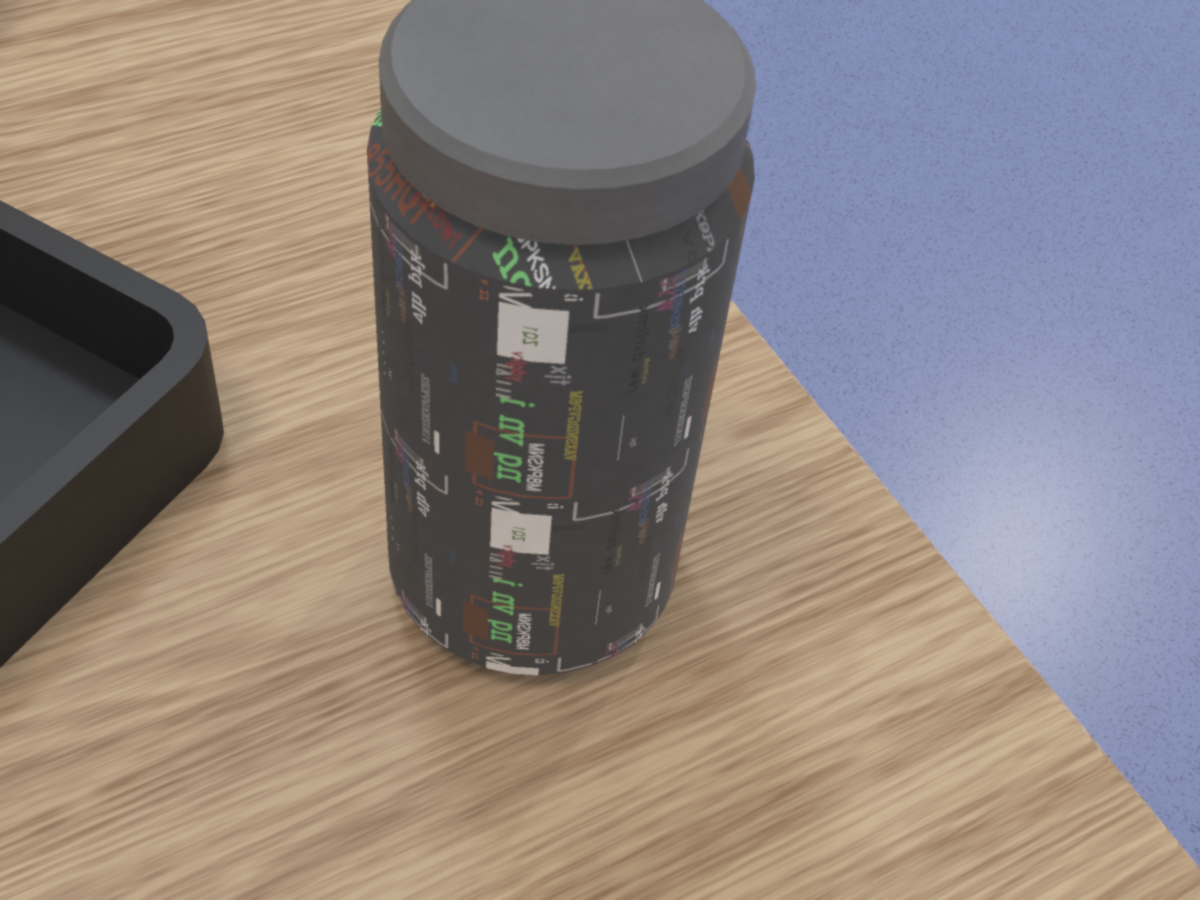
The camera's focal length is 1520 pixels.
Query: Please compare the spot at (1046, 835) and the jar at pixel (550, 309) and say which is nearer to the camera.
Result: jar at pixel (550, 309)
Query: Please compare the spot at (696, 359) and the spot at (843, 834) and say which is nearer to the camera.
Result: spot at (696, 359)
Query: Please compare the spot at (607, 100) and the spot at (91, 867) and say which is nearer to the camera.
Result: spot at (607, 100)
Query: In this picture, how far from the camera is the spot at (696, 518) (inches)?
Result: 14.2
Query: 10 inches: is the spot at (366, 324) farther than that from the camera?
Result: Yes.
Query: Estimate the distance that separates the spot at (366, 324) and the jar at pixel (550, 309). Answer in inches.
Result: 6.4
